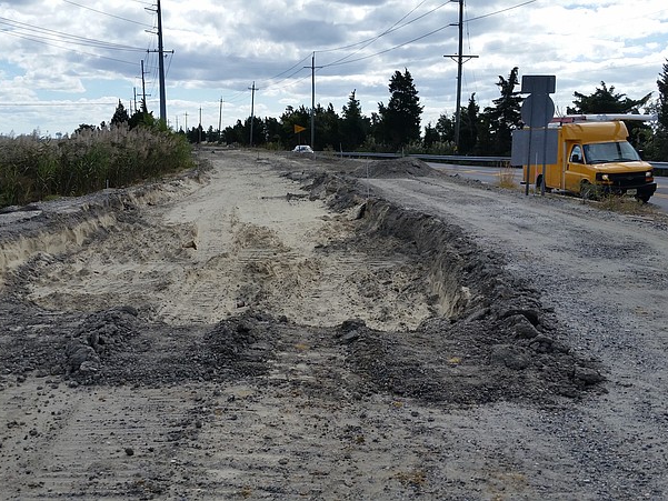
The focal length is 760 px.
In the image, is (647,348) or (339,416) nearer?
(339,416)

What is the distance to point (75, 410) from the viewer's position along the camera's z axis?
5.24 meters

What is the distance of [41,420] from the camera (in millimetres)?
5090

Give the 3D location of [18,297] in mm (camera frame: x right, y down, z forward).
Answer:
(-4626, 684, 11046)

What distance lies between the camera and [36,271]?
1274 cm

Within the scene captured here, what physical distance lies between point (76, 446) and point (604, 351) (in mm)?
4247

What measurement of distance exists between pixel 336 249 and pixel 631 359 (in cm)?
978

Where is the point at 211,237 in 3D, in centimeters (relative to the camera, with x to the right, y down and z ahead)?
(-279, -30, 1723)

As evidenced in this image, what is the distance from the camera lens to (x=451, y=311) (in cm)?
966

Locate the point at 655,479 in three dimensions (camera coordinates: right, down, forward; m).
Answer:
(1.75, 1.25, 4.16)

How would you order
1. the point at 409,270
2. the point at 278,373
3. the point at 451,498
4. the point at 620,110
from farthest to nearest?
the point at 620,110 > the point at 409,270 > the point at 278,373 > the point at 451,498

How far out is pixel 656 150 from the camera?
41.7 m

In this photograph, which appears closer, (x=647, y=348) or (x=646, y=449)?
(x=646, y=449)

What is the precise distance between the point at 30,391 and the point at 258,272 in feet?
24.1

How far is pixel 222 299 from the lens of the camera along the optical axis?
11.1 m

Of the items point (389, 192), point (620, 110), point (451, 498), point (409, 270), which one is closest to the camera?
point (451, 498)

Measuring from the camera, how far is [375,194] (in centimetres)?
2128

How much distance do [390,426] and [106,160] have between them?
21.3 metres

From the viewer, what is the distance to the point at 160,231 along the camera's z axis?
58.1ft

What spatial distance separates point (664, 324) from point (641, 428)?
2644mm

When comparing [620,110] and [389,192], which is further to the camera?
[620,110]

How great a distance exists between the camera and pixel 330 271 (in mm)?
13422

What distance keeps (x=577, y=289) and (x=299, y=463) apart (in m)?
5.22
